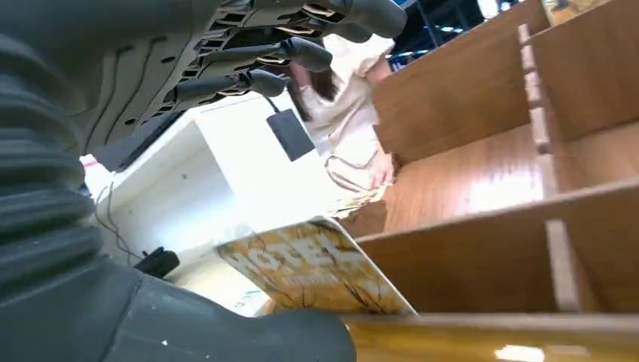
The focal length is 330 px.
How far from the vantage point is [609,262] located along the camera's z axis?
3.14 inches

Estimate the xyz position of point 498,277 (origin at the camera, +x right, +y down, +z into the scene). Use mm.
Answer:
(52, 28, 98)

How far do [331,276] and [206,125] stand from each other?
42.4cm

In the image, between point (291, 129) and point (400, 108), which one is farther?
point (291, 129)

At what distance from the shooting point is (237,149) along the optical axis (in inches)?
19.24

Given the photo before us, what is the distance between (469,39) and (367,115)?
26.22 inches

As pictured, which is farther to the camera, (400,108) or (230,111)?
(230,111)

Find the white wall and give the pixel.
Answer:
[226, 173]

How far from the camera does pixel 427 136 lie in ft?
0.70

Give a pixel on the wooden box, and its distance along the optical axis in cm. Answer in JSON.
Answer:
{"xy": [490, 181], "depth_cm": 16.6}

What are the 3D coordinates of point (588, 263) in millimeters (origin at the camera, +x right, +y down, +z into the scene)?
(67, 20, 82)

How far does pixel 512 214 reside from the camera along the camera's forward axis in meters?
0.09

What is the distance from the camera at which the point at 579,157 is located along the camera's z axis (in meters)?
0.14

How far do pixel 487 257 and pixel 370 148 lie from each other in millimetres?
730

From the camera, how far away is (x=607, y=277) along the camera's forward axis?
81 mm

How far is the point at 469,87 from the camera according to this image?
188 millimetres

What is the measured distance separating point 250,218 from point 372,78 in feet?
1.63

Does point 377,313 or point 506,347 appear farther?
point 377,313

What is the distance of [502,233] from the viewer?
0.09 meters
